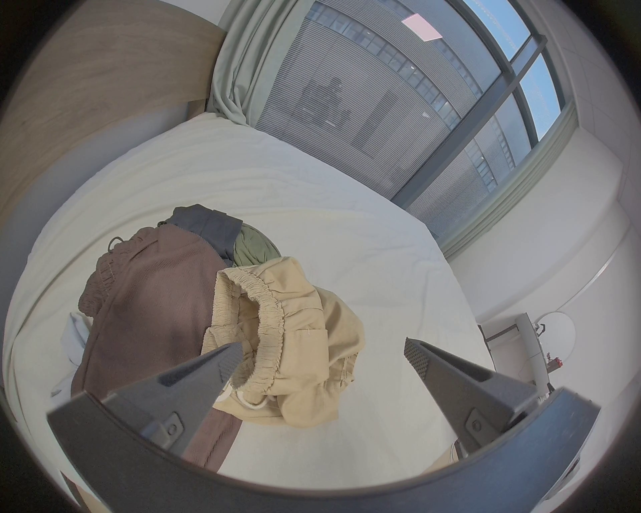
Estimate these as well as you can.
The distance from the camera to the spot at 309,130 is 39.7 inches.
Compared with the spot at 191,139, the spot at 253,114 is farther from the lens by 12.2 inches.
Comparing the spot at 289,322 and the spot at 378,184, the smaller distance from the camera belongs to the spot at 289,322.
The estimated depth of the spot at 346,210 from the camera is 28.2 inches.
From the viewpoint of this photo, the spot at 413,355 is 3.2 inches away.
